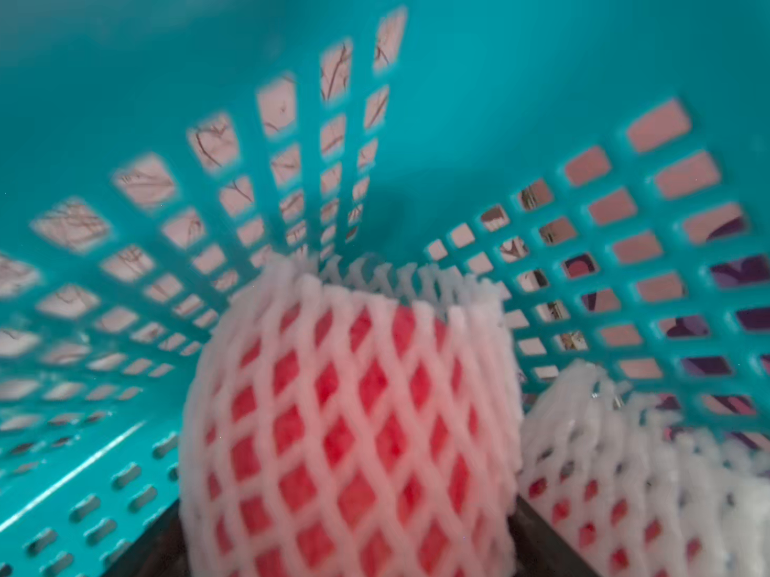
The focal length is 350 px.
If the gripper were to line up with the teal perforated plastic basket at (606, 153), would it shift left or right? The teal perforated plastic basket at (606, 153)? right.
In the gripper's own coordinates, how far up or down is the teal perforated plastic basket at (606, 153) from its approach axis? Move 8.2 cm up.
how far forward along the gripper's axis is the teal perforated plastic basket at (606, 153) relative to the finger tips Approx. 1.8 cm.
